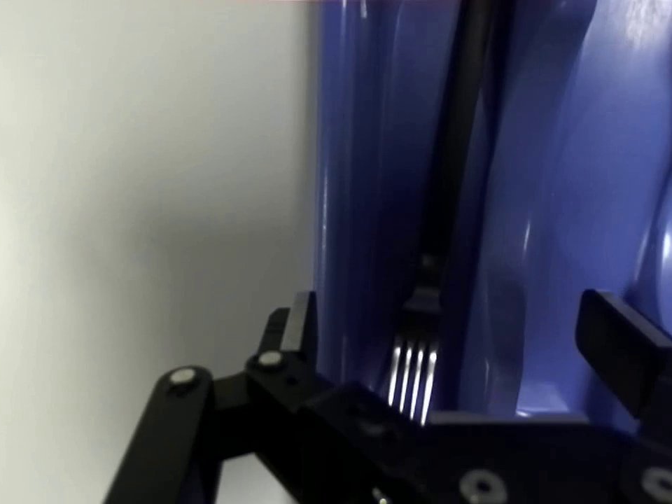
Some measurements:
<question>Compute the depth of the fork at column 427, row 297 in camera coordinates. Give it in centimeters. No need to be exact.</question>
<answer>21</answer>
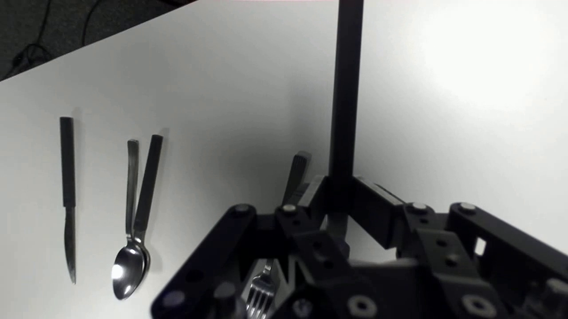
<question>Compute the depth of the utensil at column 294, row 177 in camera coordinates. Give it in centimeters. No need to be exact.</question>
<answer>29</answer>
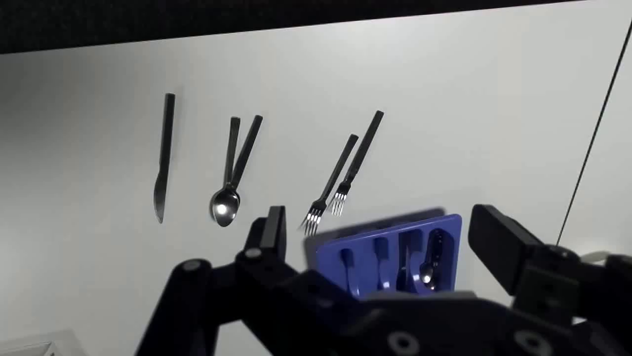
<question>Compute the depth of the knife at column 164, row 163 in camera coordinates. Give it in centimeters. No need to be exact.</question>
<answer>52</answer>
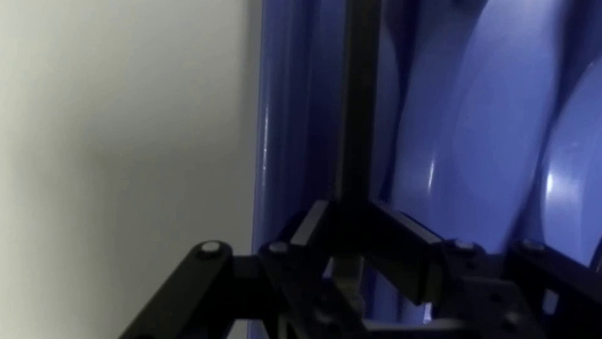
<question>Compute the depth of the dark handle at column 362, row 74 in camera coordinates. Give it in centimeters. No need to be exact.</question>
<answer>15</answer>
